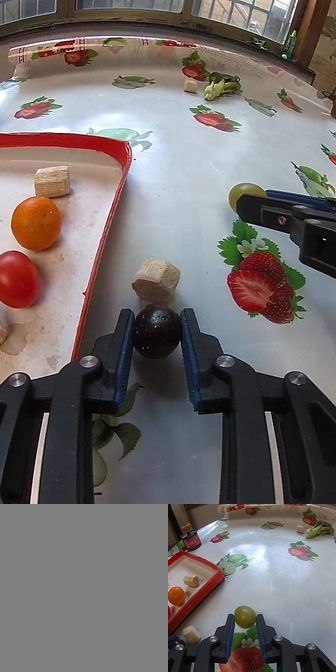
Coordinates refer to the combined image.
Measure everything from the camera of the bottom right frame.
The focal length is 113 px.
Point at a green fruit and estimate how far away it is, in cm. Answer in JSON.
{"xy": [245, 616], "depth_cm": 12.0}
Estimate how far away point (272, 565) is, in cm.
22.0
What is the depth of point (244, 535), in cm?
33.5
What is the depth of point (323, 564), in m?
0.199
